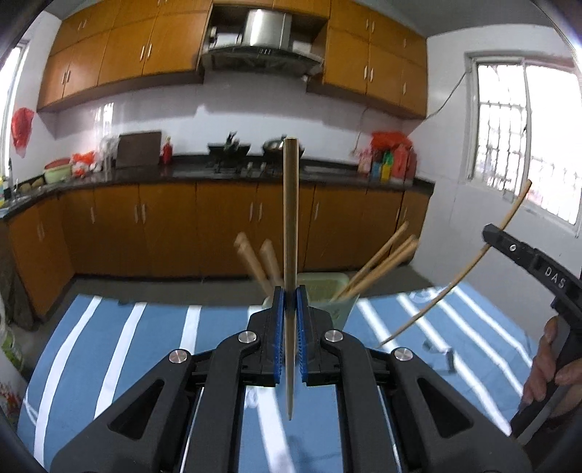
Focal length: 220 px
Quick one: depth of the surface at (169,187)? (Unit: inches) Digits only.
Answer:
47.5
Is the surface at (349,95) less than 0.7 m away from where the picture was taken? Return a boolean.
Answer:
False
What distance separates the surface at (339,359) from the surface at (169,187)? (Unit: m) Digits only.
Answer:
1.404
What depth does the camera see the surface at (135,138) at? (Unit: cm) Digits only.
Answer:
140.8
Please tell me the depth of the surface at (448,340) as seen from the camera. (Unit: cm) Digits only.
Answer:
39.4
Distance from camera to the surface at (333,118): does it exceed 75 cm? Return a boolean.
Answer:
True
